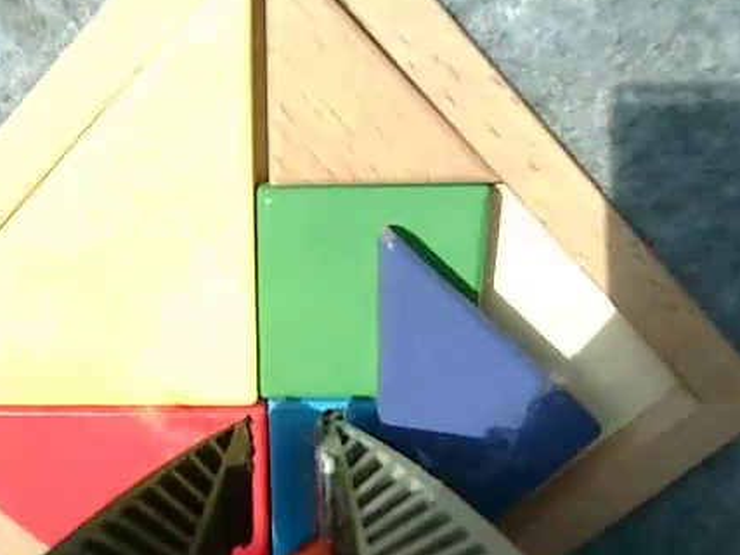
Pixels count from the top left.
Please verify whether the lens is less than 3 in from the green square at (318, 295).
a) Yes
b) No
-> b
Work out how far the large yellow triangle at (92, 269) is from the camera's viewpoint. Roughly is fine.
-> 5 in
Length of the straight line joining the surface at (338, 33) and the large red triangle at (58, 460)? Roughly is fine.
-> 3 in
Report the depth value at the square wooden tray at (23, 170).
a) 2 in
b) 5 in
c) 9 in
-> b
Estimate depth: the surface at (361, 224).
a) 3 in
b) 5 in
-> b
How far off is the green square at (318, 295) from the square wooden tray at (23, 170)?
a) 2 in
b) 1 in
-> a
